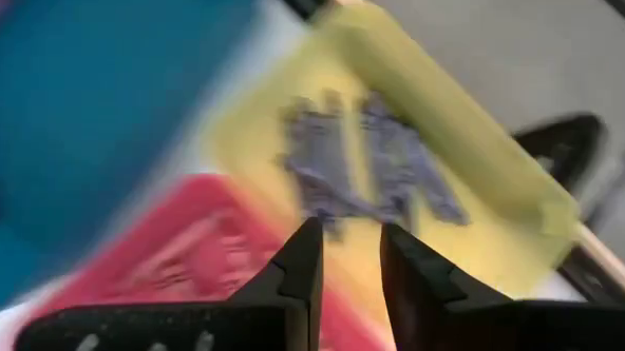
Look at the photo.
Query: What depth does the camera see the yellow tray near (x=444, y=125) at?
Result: 23.3 cm
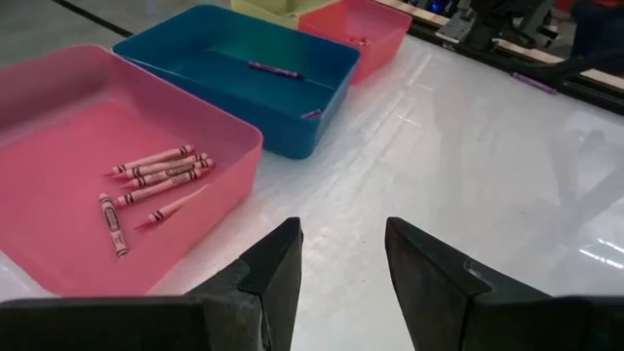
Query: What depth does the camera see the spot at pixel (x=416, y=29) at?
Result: 70.2 cm
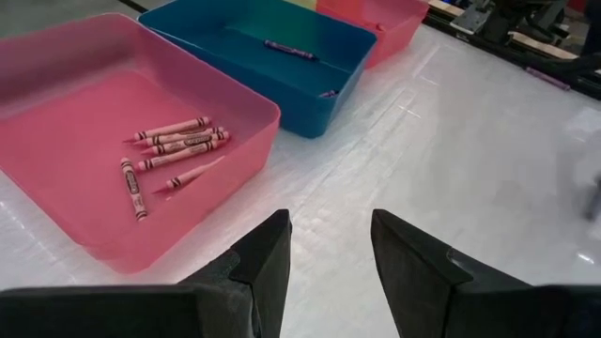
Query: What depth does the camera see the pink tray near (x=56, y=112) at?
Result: 32.1 cm
